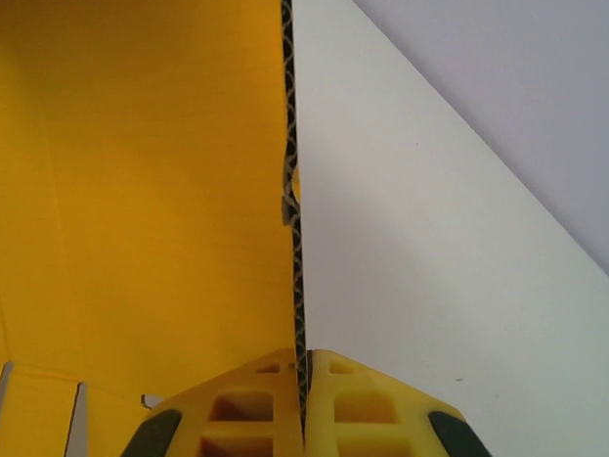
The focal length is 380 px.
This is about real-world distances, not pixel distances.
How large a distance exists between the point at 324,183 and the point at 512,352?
0.207 m

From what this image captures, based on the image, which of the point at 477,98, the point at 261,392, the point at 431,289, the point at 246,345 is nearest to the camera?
the point at 261,392

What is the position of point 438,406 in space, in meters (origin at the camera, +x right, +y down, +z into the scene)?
(0.023, 0.031, 0.066)

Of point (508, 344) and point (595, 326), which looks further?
point (595, 326)

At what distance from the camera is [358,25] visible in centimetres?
45.2

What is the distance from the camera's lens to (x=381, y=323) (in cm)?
26.9

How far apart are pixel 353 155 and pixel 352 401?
0.942 ft

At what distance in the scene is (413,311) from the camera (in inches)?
11.26

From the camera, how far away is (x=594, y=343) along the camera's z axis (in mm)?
359

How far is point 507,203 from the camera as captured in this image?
0.408 metres

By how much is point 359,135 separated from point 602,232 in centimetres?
31.1

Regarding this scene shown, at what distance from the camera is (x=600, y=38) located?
35.2 centimetres

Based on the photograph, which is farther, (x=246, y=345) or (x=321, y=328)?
(x=321, y=328)

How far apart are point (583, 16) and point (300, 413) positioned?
0.452 m

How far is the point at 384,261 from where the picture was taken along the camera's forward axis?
29.7 centimetres

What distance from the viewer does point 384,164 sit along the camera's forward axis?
0.351 m

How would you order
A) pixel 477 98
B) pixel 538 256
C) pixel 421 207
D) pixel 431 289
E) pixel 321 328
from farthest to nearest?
1. pixel 477 98
2. pixel 538 256
3. pixel 421 207
4. pixel 431 289
5. pixel 321 328

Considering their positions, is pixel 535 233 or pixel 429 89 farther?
pixel 429 89

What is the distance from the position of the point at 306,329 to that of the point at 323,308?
19mm

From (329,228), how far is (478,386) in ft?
0.524

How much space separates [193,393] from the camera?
2.76 inches

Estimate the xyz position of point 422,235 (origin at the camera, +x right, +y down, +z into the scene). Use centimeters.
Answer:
(10.2, 0.6, 32.8)

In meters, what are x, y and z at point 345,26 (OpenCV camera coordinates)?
(0.047, -0.233, 0.438)
